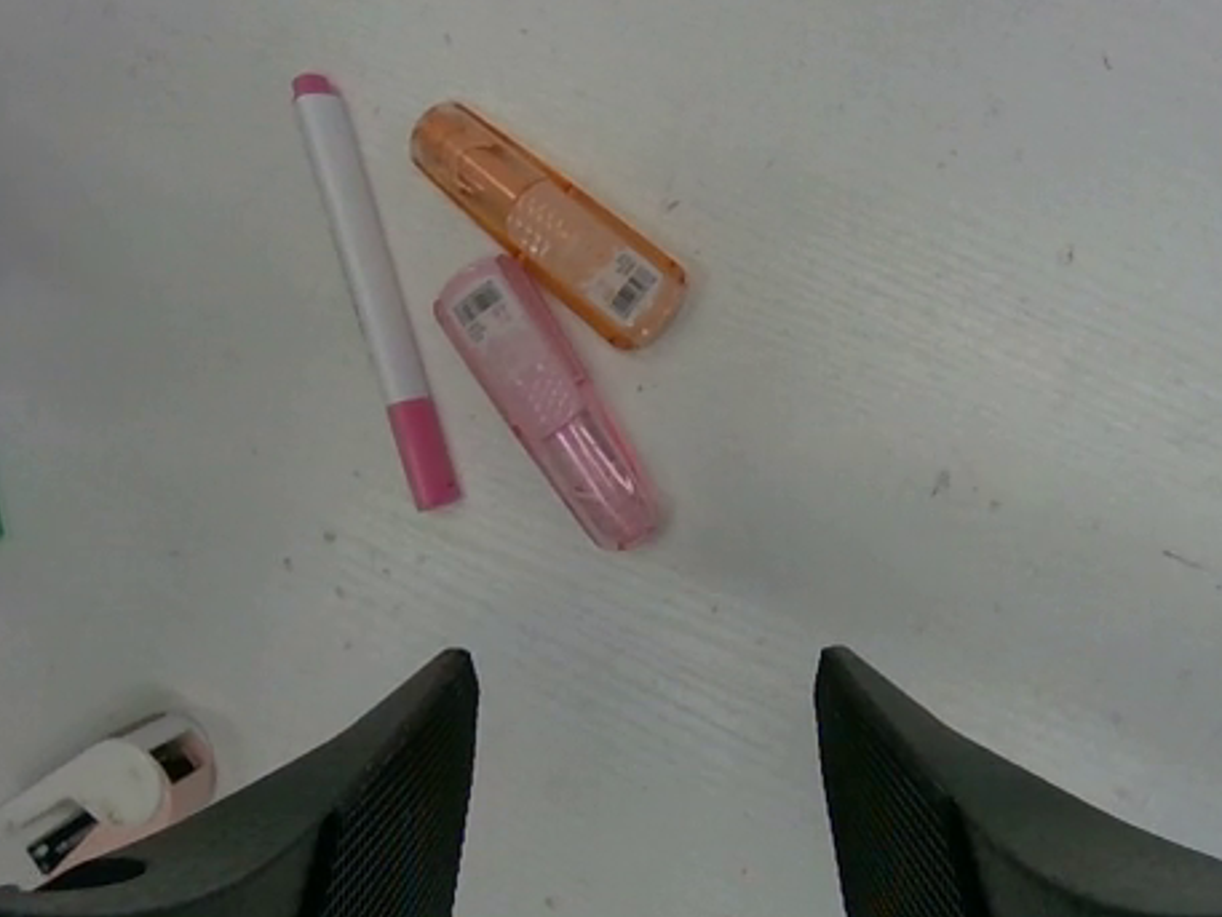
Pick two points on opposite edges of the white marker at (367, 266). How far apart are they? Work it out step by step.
Actual size ≈ 12.3 cm
Edges: (309, 72), (439, 505)
Size in pixels = √((439 - 309)² + (505 - 72)²) = 452 px
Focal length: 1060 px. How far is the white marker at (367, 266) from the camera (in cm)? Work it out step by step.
Depth = focal length · actual size / size in pixels = 1060 · 12.3 / 452 = 28.8 cm
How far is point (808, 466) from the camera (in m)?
0.278
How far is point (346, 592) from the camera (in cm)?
30.2
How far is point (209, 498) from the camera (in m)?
0.306
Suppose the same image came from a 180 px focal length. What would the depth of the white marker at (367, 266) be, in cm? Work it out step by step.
Depth = focal length · actual size / size in pixels = 180 · 12.3 / 452 = 4.9 cm
